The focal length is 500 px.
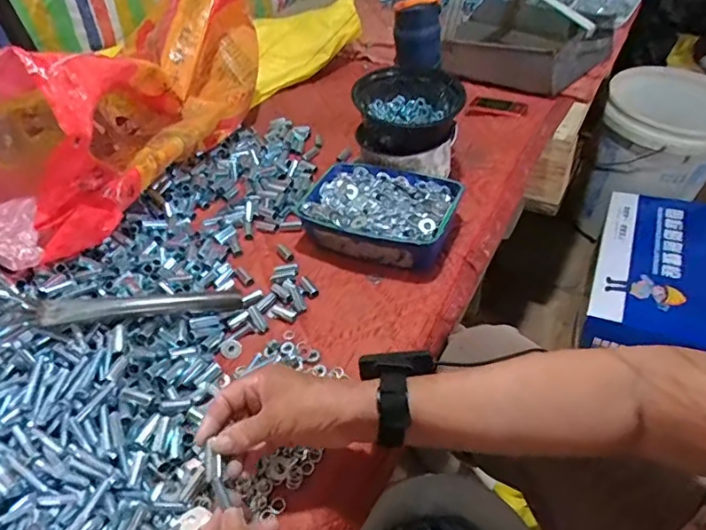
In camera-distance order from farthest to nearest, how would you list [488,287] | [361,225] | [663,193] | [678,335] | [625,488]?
[488,287]
[663,193]
[678,335]
[361,225]
[625,488]

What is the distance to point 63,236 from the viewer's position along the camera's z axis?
2.054 ft

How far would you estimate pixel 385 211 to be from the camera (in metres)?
0.669

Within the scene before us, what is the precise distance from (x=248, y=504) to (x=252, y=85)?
0.716 metres

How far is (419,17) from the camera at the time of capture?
77.5 cm

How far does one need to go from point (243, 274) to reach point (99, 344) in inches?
7.50

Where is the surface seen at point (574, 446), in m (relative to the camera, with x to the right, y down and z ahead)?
(0.177, 0.145, 0.399)

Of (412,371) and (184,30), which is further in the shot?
(184,30)

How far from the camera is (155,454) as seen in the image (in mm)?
488

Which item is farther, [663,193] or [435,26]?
[663,193]

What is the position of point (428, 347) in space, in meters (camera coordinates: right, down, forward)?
(0.088, 0.096, 0.582)

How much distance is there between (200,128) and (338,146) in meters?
0.247

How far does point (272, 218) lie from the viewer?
748 millimetres

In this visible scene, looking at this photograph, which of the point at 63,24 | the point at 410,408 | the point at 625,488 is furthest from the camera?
the point at 63,24

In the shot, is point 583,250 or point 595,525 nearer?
point 595,525

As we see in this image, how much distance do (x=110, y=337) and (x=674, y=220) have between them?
3.462ft

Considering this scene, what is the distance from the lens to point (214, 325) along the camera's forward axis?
23.88 inches

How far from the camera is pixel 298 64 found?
42.76 inches

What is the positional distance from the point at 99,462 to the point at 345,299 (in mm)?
316

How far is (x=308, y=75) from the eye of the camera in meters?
1.099

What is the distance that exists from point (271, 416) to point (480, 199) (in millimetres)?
471

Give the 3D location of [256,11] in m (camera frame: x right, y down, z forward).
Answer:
(-0.287, -0.754, 1.492)

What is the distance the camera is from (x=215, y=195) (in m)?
0.810
